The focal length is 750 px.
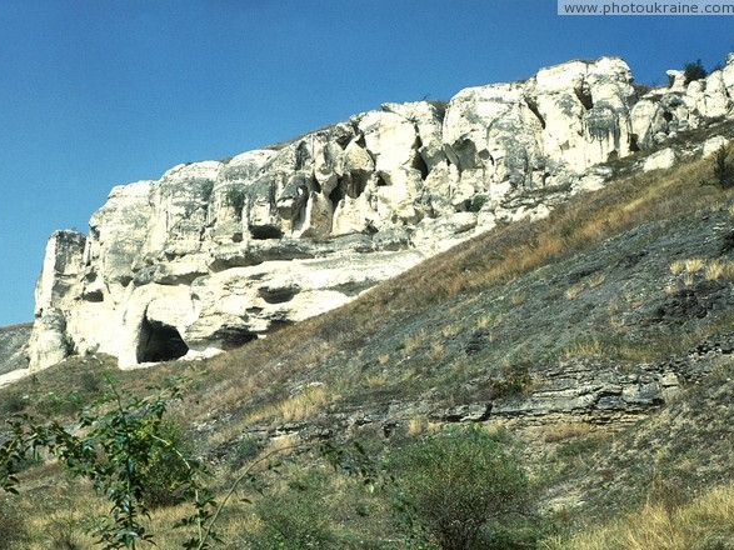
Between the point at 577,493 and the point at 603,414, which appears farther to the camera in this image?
the point at 603,414

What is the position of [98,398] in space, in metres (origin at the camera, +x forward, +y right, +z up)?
(4.61, -1.66, -0.76)

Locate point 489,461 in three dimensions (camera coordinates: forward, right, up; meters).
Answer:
(8.22, 1.34, -2.05)

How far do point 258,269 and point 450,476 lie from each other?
34.9 metres

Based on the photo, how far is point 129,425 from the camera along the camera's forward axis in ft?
14.0

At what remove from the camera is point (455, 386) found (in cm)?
1423

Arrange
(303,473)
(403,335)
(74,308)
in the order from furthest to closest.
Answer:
(74,308)
(403,335)
(303,473)

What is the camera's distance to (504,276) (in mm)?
23112

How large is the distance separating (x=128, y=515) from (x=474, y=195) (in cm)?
3883

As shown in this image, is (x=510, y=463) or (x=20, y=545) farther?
(x=20, y=545)

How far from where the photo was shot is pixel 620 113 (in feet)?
136

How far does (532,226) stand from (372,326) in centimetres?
964

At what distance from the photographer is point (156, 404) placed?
4300 mm

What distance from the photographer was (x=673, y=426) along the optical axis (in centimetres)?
931

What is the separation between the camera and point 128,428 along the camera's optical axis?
4.22 meters

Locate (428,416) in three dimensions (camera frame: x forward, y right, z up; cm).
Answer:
(1338, 109, -254)

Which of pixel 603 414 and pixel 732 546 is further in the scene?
pixel 603 414

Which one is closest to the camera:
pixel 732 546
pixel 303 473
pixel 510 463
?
pixel 732 546

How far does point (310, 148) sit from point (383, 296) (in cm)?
1937

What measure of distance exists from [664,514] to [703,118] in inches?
1476

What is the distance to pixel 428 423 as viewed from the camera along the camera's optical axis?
43.3 feet

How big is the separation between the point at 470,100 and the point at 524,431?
1438 inches

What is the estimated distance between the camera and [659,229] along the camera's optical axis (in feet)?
62.1
